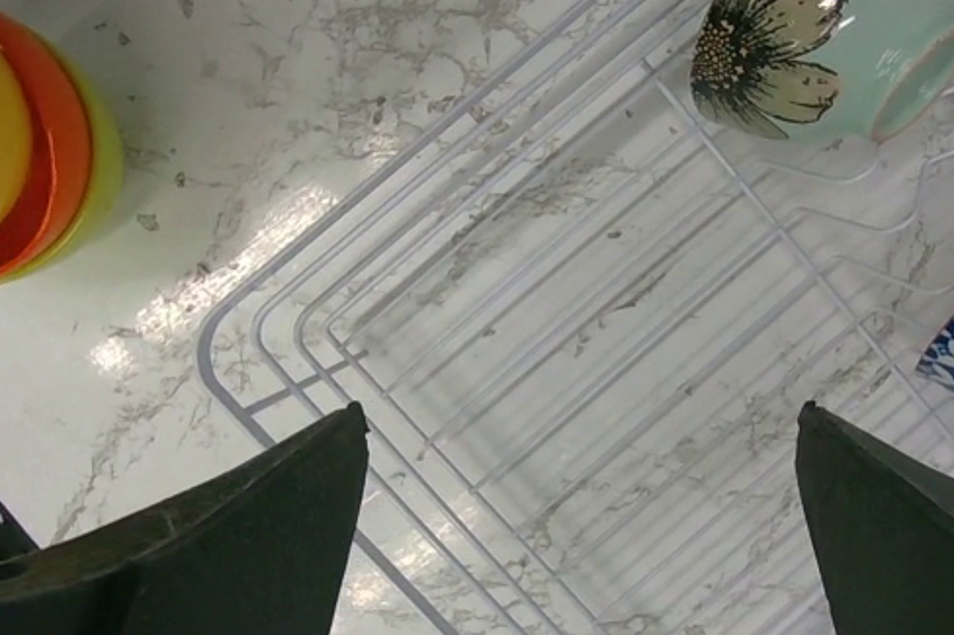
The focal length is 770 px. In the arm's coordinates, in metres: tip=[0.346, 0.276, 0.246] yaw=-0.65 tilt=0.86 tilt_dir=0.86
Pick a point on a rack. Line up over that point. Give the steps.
Rack: pixel (585, 303)
Where the gripper would land: (545, 360)
Gap right in the picture ≈ 0.020 m
Gap up in the picture ≈ 0.029 m
Picture right, in the arm's axes = (cos(yaw), sin(yaw)) = (cos(-0.65), sin(-0.65)) = (0.796, -0.605)
Picture up, in the arm's axes = (-sin(yaw), cos(yaw)) = (0.605, 0.796)
Move = gap right × picture right + gap up × picture up = 0.020 × (0.796, -0.605) + 0.029 × (0.605, 0.796) = (0.033, 0.011) m
Target = tip + move = (0.346, 0.276) + (0.033, 0.011) = (0.379, 0.287) m
Length of the move = √(0.033² + 0.011²) = 0.035 m
Lined up to begin with (within 0.02 m)? 0.035 ≥ 0.02, so no
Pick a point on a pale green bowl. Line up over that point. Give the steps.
Pale green bowl: pixel (837, 30)
Where the gripper would land: (545, 360)
Gap right in the picture ≈ 0.096 m
Gap up in the picture ≈ 0.120 m
Picture right, in the arm's axes = (cos(yaw), sin(yaw)) = (cos(-0.65), sin(-0.65)) = (0.796, -0.605)
Picture up, in the arm's axes = (-sin(yaw), cos(yaw)) = (0.605, 0.796)
Move = gap right × picture right + gap up × picture up = 0.096 × (0.796, -0.605) + 0.120 × (0.605, 0.796) = (0.149, 0.037) m
Target = tip + move = (0.346, 0.276) + (0.149, 0.037) = (0.495, 0.313) m
Length of the move = √(0.149² + 0.037²) = 0.154 m
Lined up to begin with (within 0.02 m)? 0.154 ≥ 0.02, so no
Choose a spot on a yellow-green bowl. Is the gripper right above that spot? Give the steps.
Yellow-green bowl: pixel (108, 147)
Where the gripper would land: (545, 360)
Gap right in the picture ≈ -0.185 m
Gap up in the picture ≈ 0.094 m
Picture right, in the arm's axes = (cos(yaw), sin(yaw)) = (cos(-0.65), sin(-0.65)) = (0.796, -0.605)
Picture up, in the arm's axes = (-sin(yaw), cos(yaw)) = (0.605, 0.796)
Move = gap right × picture right + gap up × picture up = -0.185 × (0.796, -0.605) + 0.094 × (0.605, 0.796) = (-0.090, 0.187) m
Target = tip + move = (0.346, 0.276) + (-0.090, 0.187) = (0.256, 0.463) m
Length of the move = √((-0.090)² + 0.187²) = 0.208 m
Lined up (within 0.02 m)? 0.208 ≥ 0.02, so no
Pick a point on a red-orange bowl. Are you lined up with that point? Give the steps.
Red-orange bowl: pixel (55, 186)
Where the gripper would land: (545, 360)
Gap right in the picture ≈ -0.186 m
Gap up in the picture ≈ 0.072 m
Picture right, in the arm's axes = (cos(yaw), sin(yaw)) = (cos(-0.65), sin(-0.65)) = (0.796, -0.605)
Picture up, in the arm's axes = (-sin(yaw), cos(yaw)) = (0.605, 0.796)
Move = gap right × picture right + gap up × picture up = -0.186 × (0.796, -0.605) + 0.072 × (0.605, 0.796) = (-0.104, 0.170) m
Target = tip + move = (0.346, 0.276) + (-0.104, 0.170) = (0.242, 0.446) m
Length of the move = √((-0.104)² + 0.170²) = 0.199 m
Lined up (within 0.02 m)? 0.199 ≥ 0.02, so no
